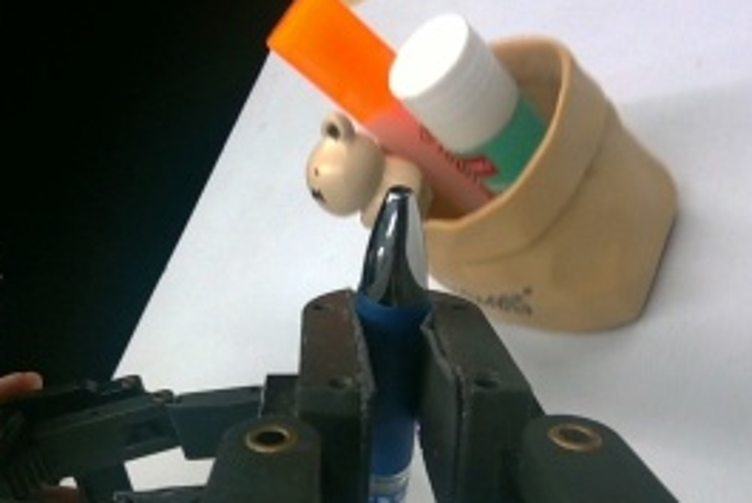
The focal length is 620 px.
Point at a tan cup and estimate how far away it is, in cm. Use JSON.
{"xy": [551, 257], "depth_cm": 17.4}
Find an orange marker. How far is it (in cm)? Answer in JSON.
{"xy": [322, 38], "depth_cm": 18.4}
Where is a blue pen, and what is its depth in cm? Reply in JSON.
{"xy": [393, 305], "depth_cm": 9.3}
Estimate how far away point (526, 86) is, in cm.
19.1
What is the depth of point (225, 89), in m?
1.211
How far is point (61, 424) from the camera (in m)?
0.214
